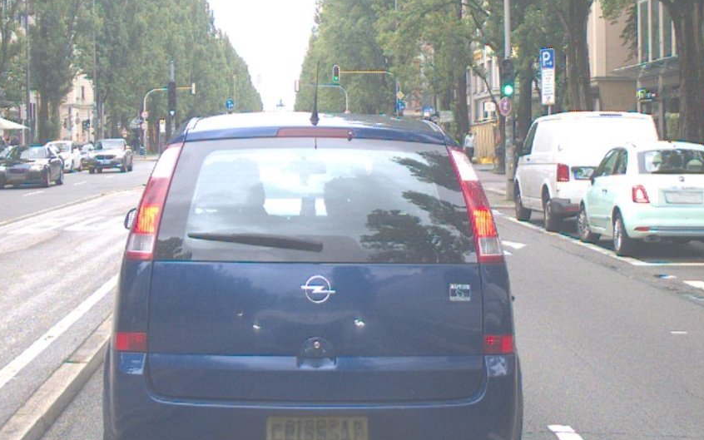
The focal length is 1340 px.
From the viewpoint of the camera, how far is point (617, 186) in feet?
61.7

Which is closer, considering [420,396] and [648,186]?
[420,396]

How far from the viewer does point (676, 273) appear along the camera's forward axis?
15762mm

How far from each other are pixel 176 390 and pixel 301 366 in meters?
0.48

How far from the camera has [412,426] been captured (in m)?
4.93

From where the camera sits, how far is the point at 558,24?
149ft

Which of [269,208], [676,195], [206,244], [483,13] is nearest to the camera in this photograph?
[206,244]

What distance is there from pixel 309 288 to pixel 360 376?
0.36 m

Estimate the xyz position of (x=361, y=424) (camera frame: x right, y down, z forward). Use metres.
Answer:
(0.04, 0.71, 4.96)

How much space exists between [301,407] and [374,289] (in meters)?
0.49

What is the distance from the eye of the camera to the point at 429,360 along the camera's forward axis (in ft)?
16.3

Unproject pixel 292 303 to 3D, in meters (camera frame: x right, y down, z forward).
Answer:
(-0.22, 0.29, 4.90)

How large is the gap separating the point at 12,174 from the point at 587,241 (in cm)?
2930

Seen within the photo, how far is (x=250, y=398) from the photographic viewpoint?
4.90 metres

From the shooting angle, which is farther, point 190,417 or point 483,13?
point 483,13

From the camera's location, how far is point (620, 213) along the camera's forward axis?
18.5m

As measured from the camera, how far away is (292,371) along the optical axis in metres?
4.83

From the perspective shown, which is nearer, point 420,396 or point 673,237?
point 420,396

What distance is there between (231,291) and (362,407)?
62cm

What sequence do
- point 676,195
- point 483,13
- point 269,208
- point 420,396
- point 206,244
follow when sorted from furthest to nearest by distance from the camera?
point 483,13
point 676,195
point 269,208
point 206,244
point 420,396

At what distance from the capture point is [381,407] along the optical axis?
498cm

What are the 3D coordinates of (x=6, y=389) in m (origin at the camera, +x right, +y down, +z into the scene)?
(-1.98, 0.92, 7.70)

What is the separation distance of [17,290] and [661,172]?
30.2 feet
